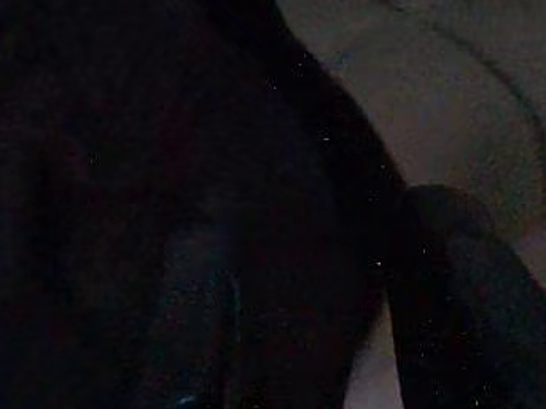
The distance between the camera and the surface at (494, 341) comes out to 0.063 m.
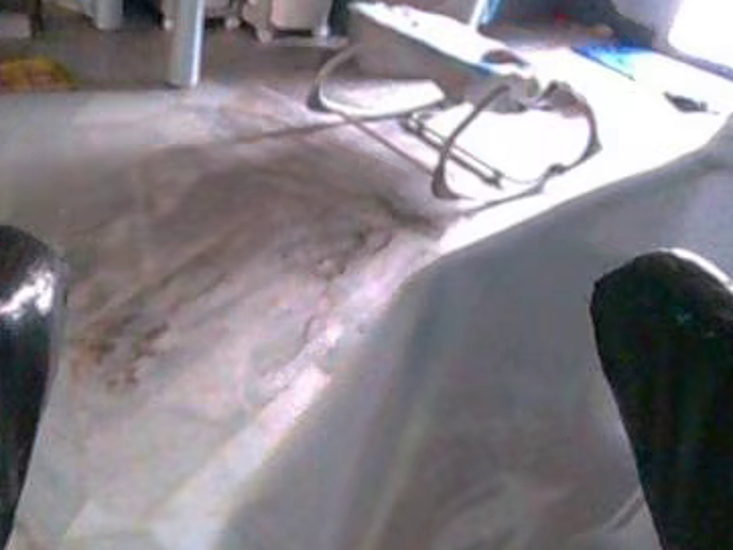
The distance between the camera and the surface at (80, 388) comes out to 1.083 m.
